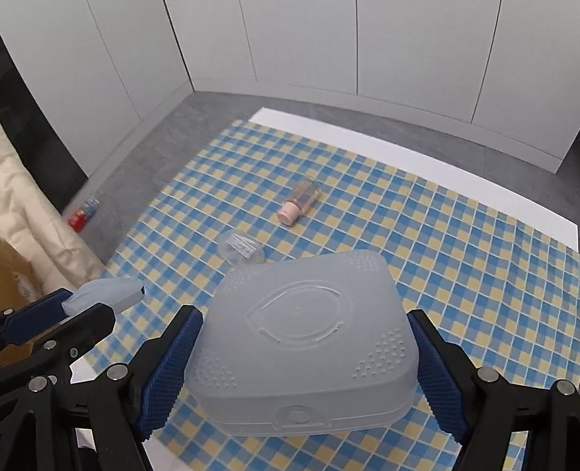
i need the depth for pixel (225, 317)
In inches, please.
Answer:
4.6 inches.
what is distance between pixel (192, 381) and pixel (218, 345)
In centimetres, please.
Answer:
Looks like 1.7 centimetres.
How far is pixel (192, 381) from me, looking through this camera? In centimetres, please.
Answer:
I'd say 9.3 centimetres.
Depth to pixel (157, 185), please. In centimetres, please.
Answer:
Its depth is about 108.7 centimetres.
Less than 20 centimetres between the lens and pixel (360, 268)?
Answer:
Yes.
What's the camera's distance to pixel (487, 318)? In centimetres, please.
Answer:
Pixel (487, 318) sits about 25.5 centimetres away.
